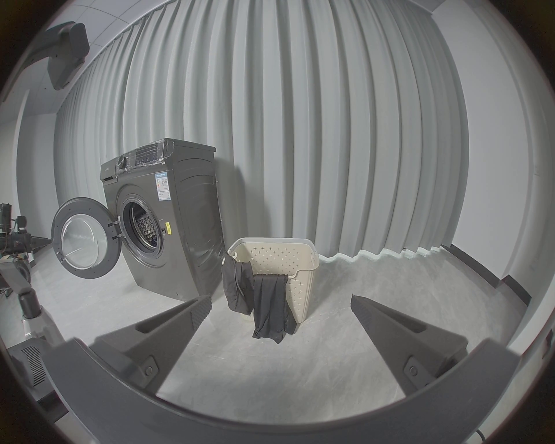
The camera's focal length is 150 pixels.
> Estimate the camera's range to point <355, 209>. Measure in inches.
~40.5 in
> depth of point <399, 120>
Measure in inches.
~29.4 in
> Camera distance of point <357, 148> in inches?
~35.3 in
> Depth comparison between point <255, 86> and point <350, 244>: which is farther?
Point <350, 244>
